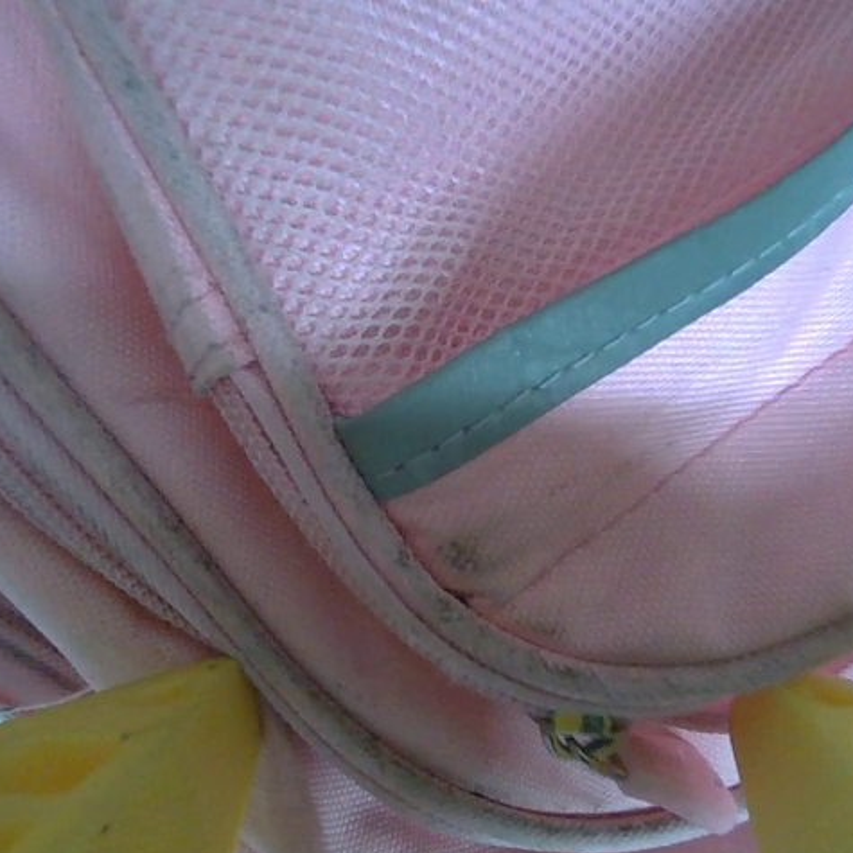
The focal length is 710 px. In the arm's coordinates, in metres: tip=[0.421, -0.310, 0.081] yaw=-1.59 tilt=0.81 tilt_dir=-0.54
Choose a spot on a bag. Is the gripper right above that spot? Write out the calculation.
Bag: pixel (534, 378)
Going straight down, the gripper lands at: (495, 693)
Offset right in the picture ≈ -0.003 m
Offset up in the picture ≈ 0.039 m
Picture right, in the arm's axes = (cos(yaw), sin(yaw)) = (cos(-1.59), sin(-1.59)) = (-0.019, -1.000)
Picture up, in the arm's axes = (-sin(yaw), cos(yaw)) = (1.000, -0.019)
Move = offset right * picture right + offset up * picture up = -0.003 * (-0.019, -1.000) + 0.039 * (1.000, -0.019) = (0.039, 0.002) m
Goal = tip + move = (0.421, -0.310) + (0.039, 0.002) = (0.460, -0.308) m
Distance to move = sqrt(0.039^2 + 0.002^2) = 0.039 m
Lined up (within 0.02 m)? 0.039 >= 0.02, so no
